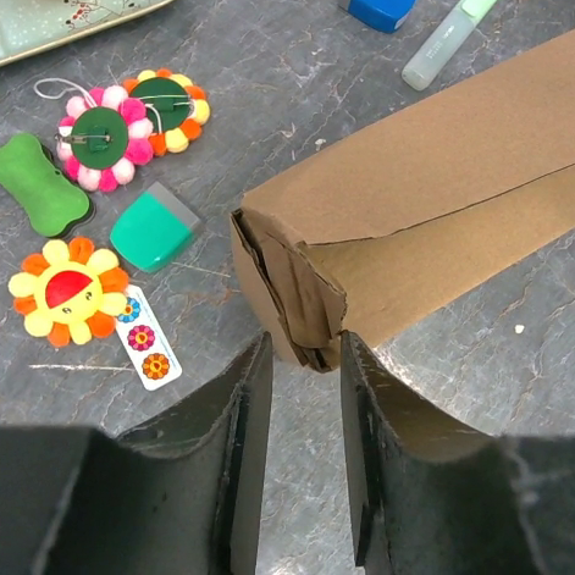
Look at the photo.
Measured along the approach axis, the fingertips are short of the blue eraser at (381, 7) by 31.3 centimeters.
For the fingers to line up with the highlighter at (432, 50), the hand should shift 9.6 centimeters to the right.
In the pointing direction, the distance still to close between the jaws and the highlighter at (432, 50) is 29.3 centimeters.
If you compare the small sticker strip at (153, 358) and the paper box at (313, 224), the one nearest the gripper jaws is the paper box.
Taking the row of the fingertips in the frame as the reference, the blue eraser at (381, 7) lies above it.
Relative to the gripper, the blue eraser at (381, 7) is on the right.
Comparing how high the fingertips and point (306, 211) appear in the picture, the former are lower.
